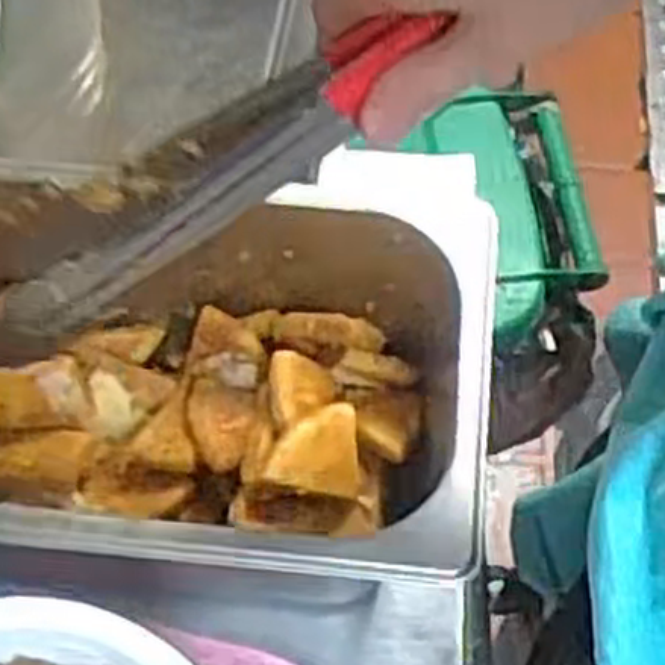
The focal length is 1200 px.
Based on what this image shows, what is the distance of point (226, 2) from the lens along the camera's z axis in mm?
775

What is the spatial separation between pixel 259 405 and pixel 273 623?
4.55 inches

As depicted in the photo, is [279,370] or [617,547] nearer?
[617,547]

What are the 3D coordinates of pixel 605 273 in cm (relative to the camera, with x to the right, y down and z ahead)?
(24.2, -5.2, 108.4)

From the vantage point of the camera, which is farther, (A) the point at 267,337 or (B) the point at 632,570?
(A) the point at 267,337

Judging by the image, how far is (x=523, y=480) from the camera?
4.809ft

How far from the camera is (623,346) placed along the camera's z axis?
486 mm

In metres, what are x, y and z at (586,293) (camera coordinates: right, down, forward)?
(0.227, -0.034, 1.087)

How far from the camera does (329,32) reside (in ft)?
1.378

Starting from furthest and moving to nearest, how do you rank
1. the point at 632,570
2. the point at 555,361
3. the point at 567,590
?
the point at 555,361 > the point at 567,590 > the point at 632,570

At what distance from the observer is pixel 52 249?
507 millimetres

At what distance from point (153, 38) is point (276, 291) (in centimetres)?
28.9

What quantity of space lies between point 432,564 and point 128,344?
215 millimetres

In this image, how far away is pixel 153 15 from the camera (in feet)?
2.601

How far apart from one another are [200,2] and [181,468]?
35.6 cm

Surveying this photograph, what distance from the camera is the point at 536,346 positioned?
1.067m

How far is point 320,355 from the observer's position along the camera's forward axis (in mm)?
574

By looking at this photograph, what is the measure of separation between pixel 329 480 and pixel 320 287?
96 millimetres

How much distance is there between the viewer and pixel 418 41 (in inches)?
15.20

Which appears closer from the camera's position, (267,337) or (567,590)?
(567,590)

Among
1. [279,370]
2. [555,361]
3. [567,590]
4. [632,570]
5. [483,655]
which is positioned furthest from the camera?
[555,361]

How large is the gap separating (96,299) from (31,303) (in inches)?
0.98

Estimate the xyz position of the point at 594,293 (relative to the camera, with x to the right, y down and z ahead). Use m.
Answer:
(0.233, -0.034, 1.084)
